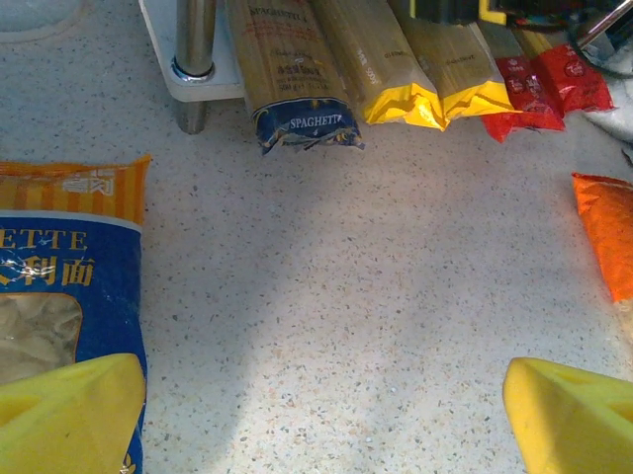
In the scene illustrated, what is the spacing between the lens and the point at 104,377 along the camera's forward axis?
0.259 feet

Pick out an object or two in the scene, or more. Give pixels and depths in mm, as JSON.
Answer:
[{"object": "blue bag", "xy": [59, 286], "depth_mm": 207}, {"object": "red packs", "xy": [524, 89], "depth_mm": 347}, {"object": "dark blue pack", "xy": [297, 99], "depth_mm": 258}]

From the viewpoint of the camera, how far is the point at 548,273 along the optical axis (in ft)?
1.31

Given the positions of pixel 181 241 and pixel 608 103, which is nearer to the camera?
pixel 181 241

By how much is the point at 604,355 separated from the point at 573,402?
40.2 centimetres

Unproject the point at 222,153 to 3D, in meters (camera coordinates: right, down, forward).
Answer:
(-0.081, -0.072, 0.331)

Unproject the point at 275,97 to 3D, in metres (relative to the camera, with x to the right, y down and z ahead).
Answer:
(-0.027, -0.093, 0.257)

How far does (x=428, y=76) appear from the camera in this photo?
0.996 ft

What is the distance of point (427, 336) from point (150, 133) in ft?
0.94

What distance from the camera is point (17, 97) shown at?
29.3 cm

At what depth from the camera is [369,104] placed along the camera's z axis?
27.8cm

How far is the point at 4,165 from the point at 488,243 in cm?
39.9

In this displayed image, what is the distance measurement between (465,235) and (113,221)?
311 millimetres

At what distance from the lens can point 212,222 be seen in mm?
303

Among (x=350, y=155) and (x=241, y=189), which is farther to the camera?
(x=350, y=155)

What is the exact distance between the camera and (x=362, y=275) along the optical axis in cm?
32.7

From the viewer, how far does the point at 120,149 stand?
0.30m

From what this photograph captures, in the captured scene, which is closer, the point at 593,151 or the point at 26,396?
the point at 26,396
